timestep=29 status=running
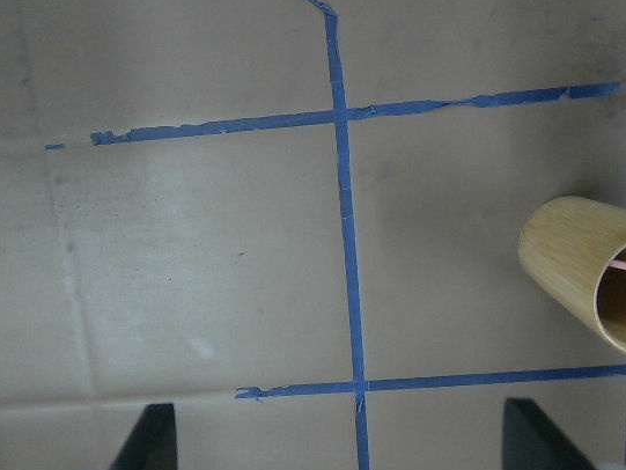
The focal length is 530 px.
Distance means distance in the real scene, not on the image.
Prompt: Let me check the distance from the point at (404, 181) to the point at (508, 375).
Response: I get 198 millimetres.

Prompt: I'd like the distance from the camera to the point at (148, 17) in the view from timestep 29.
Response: Roughly 422 millimetres.

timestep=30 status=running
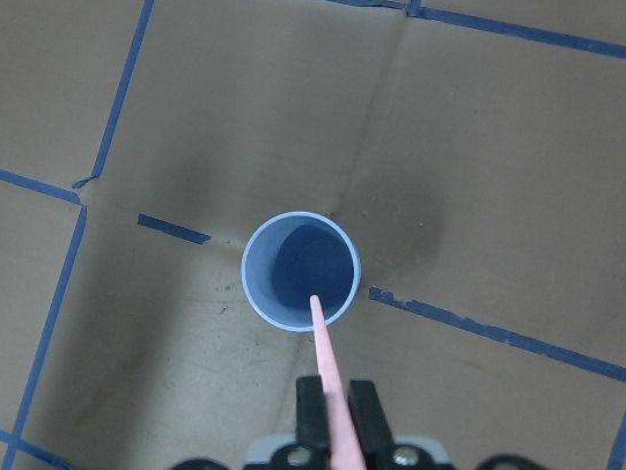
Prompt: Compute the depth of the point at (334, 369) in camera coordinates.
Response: 179 millimetres or so.

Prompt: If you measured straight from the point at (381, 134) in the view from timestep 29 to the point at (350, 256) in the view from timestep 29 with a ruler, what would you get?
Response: ~106 millimetres

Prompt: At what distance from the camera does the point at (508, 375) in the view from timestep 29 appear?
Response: Close to 481 millimetres.

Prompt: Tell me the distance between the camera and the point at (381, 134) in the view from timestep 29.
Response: It's 438 millimetres away.

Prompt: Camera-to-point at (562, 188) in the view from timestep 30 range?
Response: 422 millimetres or so.

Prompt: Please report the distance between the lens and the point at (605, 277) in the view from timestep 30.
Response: Close to 413 millimetres.

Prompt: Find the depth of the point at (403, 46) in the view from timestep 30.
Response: That's 452 millimetres.

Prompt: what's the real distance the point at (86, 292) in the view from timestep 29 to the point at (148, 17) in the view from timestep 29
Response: Somewhere around 243 millimetres.

